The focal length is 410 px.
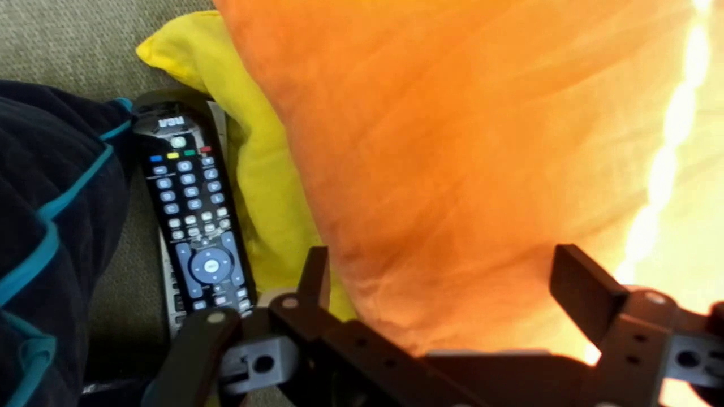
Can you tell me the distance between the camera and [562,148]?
0.159 m

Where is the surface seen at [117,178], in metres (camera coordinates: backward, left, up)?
(-0.226, 0.135, 0.015)

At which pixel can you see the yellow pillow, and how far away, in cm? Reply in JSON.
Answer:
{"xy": [277, 209], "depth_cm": 26.3}

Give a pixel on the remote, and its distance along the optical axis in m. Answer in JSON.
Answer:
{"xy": [195, 215], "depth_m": 0.271}

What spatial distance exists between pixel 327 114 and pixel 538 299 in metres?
0.114

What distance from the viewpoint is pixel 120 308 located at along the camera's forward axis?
0.928 ft

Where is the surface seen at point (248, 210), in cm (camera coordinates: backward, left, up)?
(-27.6, 7.8, -0.3)

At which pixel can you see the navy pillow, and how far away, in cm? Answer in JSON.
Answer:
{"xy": [84, 237], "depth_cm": 18.3}

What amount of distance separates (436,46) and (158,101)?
19.0cm

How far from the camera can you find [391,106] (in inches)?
6.50

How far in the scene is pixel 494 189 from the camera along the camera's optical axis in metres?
0.158

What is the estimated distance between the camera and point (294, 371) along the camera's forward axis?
11.6 cm

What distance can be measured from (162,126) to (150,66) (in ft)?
0.177

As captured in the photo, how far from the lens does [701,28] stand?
174 mm

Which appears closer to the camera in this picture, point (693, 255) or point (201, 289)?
point (693, 255)

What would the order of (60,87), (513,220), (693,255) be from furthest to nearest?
(60,87)
(693,255)
(513,220)

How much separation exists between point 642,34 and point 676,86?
26 millimetres

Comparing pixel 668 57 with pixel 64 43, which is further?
pixel 64 43

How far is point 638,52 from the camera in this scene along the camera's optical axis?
0.545ft

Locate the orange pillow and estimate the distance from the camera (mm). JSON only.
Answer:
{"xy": [446, 147], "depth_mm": 160}

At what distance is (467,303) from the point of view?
0.163m
